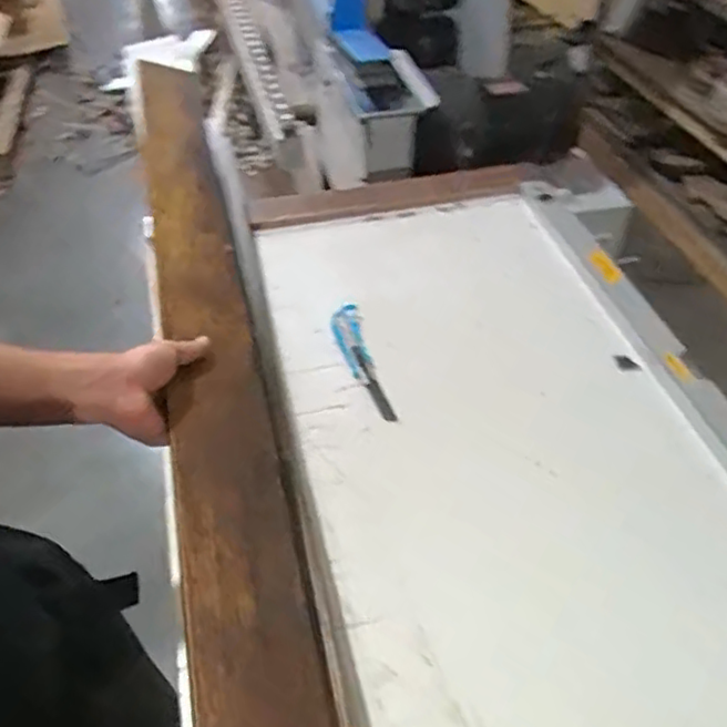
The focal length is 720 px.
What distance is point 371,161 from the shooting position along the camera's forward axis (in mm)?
1540

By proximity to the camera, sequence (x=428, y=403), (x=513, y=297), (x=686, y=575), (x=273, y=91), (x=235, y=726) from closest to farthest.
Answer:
1. (x=235, y=726)
2. (x=686, y=575)
3. (x=428, y=403)
4. (x=513, y=297)
5. (x=273, y=91)

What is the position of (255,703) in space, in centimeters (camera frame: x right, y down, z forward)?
(-7.9, 24.9, 52.6)

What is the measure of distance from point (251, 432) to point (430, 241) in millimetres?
641

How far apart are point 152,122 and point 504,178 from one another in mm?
605

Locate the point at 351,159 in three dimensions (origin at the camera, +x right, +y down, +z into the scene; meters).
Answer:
(-0.030, -0.528, 1.850)

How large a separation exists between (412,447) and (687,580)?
33.3 centimetres

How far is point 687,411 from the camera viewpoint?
871mm

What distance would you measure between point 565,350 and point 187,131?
0.666 metres

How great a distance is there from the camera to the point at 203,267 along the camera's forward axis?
33.64 inches

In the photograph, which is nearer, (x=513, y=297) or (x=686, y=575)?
(x=686, y=575)

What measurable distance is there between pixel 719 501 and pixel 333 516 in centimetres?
43.2

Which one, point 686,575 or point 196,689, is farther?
point 686,575

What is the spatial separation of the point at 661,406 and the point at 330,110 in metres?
1.283

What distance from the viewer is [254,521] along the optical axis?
2.067 ft

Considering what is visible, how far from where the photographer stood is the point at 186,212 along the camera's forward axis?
0.894 m

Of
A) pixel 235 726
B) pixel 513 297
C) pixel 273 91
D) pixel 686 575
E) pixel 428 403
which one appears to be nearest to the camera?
pixel 235 726

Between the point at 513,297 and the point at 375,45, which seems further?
the point at 375,45

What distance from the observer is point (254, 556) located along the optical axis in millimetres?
605

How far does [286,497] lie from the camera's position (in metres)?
0.673

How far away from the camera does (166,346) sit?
687 millimetres

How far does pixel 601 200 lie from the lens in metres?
1.687

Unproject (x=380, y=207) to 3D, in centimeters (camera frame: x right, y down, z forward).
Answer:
(3.1, -27.8, 128.2)
